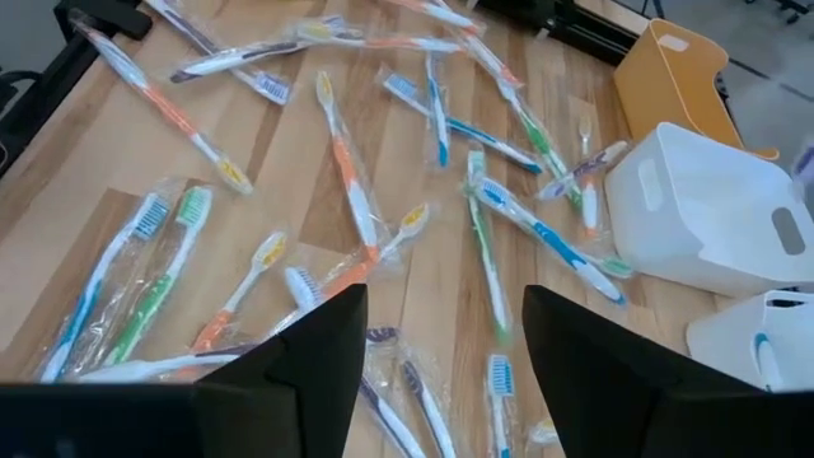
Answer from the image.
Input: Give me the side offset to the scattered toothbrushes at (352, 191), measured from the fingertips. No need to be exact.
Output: To be in line with the scattered toothbrushes at (352, 191), the fingertips should slide 5 cm left.
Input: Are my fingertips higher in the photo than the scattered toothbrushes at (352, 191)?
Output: No.
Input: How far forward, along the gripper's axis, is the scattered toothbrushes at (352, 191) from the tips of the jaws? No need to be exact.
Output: Looking down the gripper's axis, the fingertips are behind the scattered toothbrushes at (352, 191) by 22 cm.
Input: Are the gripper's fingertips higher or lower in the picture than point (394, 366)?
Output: The gripper's fingertips are higher in the picture.
